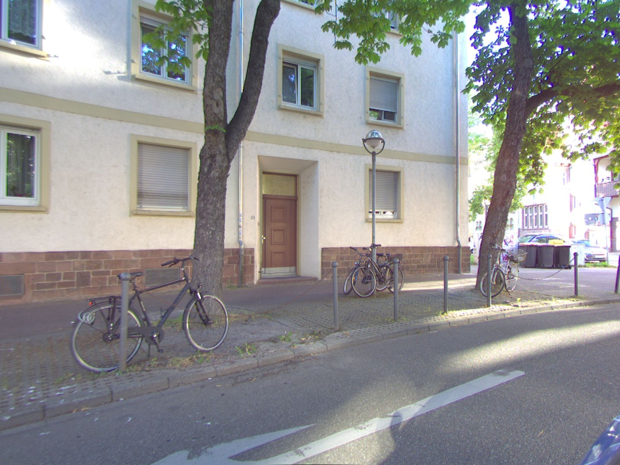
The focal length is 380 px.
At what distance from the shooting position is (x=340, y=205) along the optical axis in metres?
11.7

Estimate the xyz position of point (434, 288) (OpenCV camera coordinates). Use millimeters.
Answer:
(3213, 1384, 9888)

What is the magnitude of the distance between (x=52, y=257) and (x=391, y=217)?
9106 mm

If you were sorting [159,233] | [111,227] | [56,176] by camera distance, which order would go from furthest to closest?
[159,233] → [111,227] → [56,176]

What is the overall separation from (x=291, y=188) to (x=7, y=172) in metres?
7.17

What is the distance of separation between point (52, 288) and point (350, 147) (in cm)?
838

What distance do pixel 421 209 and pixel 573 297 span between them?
5.30 m

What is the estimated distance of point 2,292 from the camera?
7483 mm

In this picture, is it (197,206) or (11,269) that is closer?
(197,206)

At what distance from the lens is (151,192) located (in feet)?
30.1

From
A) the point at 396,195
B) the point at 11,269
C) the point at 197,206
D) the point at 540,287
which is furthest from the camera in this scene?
the point at 396,195

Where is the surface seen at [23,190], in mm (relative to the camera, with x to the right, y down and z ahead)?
(-5959, -849, 8131)

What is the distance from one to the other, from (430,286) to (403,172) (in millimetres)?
3995

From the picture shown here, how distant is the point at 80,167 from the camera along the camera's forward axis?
8.23 m

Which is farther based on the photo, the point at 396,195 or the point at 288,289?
the point at 396,195

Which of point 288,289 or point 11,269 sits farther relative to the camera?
point 288,289

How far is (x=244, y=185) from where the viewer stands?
10.3m

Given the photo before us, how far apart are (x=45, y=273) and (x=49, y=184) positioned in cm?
173

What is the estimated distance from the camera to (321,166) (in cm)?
1139

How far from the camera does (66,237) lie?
26.5 ft

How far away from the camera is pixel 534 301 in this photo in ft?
26.5

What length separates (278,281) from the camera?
35.1 feet

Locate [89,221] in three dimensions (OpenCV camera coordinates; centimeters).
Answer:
(-471, -22, 831)
